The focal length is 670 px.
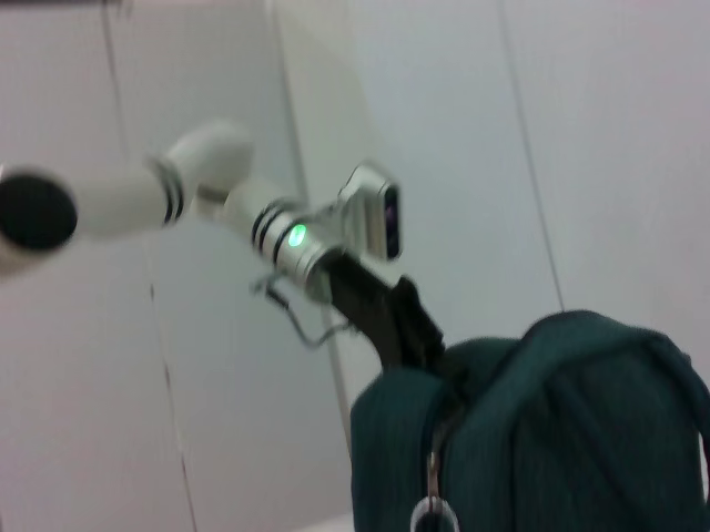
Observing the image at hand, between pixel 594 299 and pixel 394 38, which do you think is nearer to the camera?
pixel 594 299

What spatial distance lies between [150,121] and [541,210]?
3.290 feet

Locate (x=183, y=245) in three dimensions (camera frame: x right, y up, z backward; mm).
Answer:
(-381, 48, -1435)

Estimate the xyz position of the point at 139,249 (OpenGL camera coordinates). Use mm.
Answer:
(-469, 38, -1418)

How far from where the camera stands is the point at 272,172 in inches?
58.24

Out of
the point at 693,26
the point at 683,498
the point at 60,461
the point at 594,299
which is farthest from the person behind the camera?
the point at 60,461

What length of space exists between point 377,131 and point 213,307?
0.585 m

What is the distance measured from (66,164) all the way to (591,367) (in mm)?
1326

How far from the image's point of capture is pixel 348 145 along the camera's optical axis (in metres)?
1.176

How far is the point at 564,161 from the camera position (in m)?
0.706

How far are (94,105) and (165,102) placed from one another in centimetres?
14.6

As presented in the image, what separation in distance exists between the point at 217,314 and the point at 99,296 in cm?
23.9

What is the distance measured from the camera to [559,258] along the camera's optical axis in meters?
0.736

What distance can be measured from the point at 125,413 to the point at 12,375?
0.227 m

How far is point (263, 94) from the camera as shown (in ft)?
4.917

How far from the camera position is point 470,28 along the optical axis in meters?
0.809

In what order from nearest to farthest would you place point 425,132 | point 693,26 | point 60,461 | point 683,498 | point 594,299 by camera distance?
point 683,498 → point 693,26 → point 594,299 → point 425,132 → point 60,461

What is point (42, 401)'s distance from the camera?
4.344ft

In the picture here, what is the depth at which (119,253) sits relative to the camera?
140.9cm

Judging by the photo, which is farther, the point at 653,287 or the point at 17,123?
the point at 17,123

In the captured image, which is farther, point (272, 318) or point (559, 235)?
point (272, 318)

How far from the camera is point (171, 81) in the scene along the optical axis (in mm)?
1482

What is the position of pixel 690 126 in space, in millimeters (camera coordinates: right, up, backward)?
(277, 120, -574)
